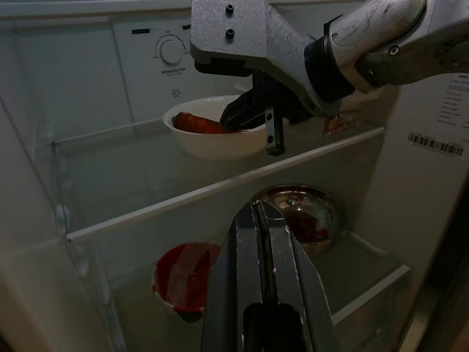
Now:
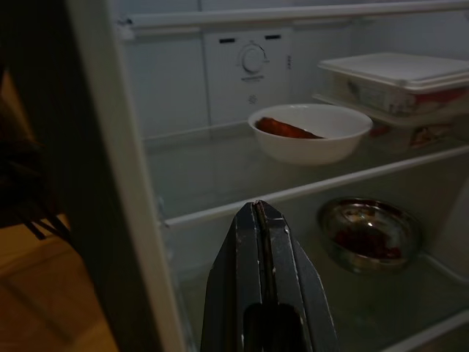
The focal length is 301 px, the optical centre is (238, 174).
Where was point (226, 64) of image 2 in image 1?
[143, 56]
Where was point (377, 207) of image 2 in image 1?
[303, 192]
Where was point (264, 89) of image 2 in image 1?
[187, 81]
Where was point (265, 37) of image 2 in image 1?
[183, 27]
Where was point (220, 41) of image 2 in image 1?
[133, 32]
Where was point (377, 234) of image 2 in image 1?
[306, 218]
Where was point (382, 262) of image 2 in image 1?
[308, 245]
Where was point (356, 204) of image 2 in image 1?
[285, 192]
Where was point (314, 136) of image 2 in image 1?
[231, 130]
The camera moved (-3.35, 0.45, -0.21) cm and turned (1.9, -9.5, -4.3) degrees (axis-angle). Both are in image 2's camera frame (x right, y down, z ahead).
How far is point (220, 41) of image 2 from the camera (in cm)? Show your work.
Same point in image 1: (133, 32)
Lens distortion: small
Corrected for the turn = (133, 32) rotated by (-1.9, 9.5, 4.3) degrees = (197, 44)
Shift in x = 197 − 220 = -23 px
Pixels from centre = 197 − 238 = -41 px
Depth = (focal length × move right − pixels from centre × move ahead) ÷ shift = (301 × (-3.35) − (-41) × (-0.21)) ÷ (-23) = (-1008.35 − 8.61) ÷ (-23) = -1016.96 ÷ (-23) = 44.2 cm
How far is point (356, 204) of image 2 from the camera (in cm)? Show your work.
Same point in image 1: (285, 192)
Lens distortion: small
Corrected for the turn = (285, 192) rotated by (-1.9, 9.5, 4.3) degrees = (336, 209)
Shift in x = 336 − 356 = -20 px
Pixels from centre = 336 − 238 = 98 px
Depth = (focal length × move right − pixels from centre × move ahead) ÷ shift = (301 × (-3.35) − 98 × (-0.21)) ÷ (-20) = (-1008.35 − (-20.58)) ÷ (-20) = -987.77 ÷ (-20) = 49.4 cm
